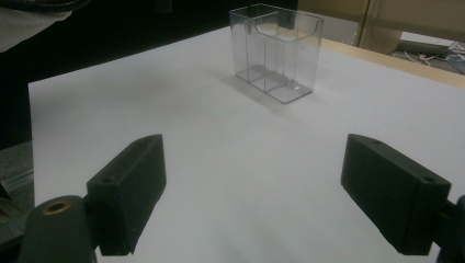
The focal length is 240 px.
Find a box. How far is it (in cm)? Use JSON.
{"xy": [276, 52], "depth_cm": 29.5}
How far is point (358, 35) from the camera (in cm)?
160.3
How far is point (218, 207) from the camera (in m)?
0.22
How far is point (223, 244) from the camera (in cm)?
19.2
